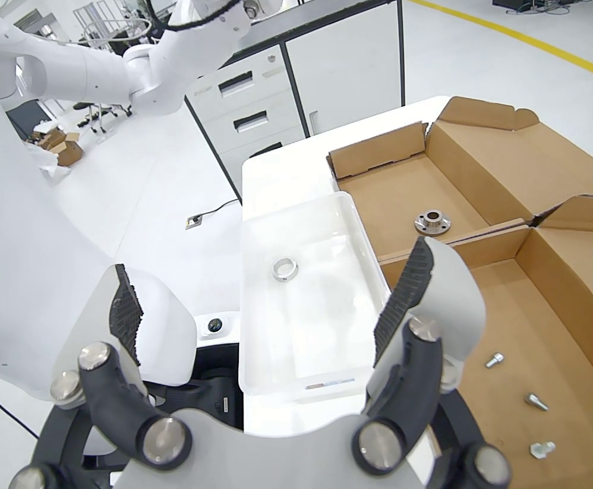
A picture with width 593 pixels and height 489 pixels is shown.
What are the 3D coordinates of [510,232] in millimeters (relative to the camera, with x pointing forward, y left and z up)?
(398, -294, 17)

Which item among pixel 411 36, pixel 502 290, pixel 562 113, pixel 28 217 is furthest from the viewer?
pixel 411 36

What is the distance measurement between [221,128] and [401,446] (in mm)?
1104

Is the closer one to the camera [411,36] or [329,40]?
[329,40]

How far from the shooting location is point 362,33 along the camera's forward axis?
0.88 meters

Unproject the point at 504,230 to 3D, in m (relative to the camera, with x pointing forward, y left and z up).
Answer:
(0.399, -0.286, 0.020)

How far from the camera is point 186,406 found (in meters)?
0.45

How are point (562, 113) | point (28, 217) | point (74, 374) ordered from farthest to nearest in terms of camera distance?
1. point (562, 113)
2. point (28, 217)
3. point (74, 374)

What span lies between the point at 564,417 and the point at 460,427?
14.28 inches

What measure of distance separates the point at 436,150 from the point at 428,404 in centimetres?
64.3

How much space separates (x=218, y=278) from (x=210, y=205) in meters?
0.71

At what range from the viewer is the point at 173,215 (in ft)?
7.07

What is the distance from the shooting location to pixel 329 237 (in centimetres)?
55.2

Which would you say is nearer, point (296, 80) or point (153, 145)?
point (296, 80)

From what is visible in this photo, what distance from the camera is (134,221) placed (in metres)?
2.30

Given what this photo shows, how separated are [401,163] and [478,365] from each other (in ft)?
1.44

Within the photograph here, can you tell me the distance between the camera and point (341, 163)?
24.93 inches

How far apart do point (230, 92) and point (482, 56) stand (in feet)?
8.24

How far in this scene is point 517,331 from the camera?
36.5 centimetres

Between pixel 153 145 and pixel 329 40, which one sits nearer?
pixel 329 40

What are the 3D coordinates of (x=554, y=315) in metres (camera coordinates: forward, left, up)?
(0.364, -0.332, -0.092)

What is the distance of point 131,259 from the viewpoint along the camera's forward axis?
6.479ft

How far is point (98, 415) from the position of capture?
59mm
